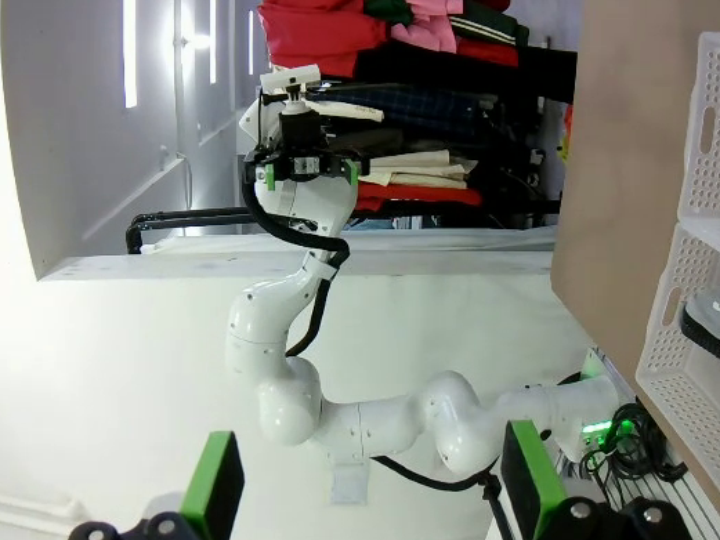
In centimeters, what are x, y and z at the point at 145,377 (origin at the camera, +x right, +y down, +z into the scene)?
(-94.4, 46.6, 204.0)

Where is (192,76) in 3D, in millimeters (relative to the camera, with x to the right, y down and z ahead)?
(-1502, -1751, 4137)

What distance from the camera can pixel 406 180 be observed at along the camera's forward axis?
1.89 metres

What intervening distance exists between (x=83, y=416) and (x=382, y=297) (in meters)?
1.61

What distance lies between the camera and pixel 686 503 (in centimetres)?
65.5

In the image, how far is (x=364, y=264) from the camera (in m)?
1.94

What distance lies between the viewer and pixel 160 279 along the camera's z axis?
1.85 metres

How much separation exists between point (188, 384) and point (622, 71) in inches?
77.61

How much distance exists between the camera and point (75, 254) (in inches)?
88.04

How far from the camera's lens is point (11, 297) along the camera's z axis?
1.89 metres

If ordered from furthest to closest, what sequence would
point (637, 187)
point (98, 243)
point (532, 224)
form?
point (532, 224) > point (98, 243) > point (637, 187)

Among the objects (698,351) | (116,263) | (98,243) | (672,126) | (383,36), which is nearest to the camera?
(698,351)

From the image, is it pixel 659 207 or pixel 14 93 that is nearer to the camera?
pixel 659 207

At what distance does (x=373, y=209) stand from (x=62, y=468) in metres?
2.26

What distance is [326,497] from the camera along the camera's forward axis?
234.3 centimetres

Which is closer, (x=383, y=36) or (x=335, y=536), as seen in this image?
(x=383, y=36)

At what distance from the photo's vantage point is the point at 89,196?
237.5 cm

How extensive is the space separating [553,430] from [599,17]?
0.77 metres

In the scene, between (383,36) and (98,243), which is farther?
(98,243)

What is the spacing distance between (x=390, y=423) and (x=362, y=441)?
61 mm

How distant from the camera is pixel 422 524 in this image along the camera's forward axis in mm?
2469

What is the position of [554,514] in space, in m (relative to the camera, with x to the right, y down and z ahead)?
(0.042, 0.053, 0.094)

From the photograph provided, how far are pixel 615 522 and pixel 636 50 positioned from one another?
2.431 ft
